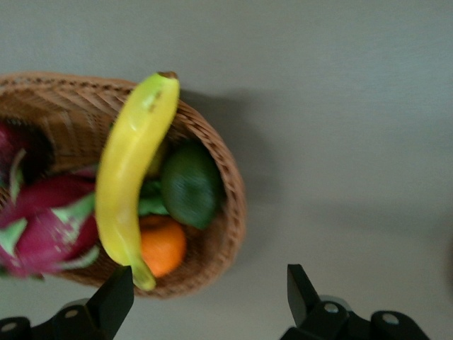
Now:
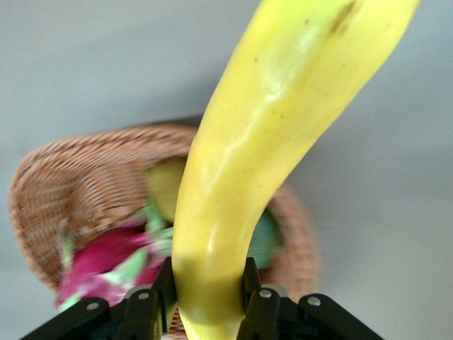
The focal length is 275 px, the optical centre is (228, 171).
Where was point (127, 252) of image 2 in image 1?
[78, 196]
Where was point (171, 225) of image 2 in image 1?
hidden
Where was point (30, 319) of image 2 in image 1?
out of view
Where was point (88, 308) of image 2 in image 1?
on the gripper
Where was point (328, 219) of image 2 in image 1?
[260, 203]
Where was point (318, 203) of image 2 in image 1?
[256, 187]
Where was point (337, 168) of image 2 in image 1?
[277, 161]
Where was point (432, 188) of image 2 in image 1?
[341, 190]
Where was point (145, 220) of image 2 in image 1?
[98, 173]
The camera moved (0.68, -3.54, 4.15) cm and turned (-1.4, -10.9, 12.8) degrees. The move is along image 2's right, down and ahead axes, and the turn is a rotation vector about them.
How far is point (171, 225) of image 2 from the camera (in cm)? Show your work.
In image 1: hidden, so can't triangulate
Depth ~ 27.9 cm
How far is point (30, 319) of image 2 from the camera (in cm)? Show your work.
In image 1: out of view, so can't triangulate
Depth ~ 52.0 cm
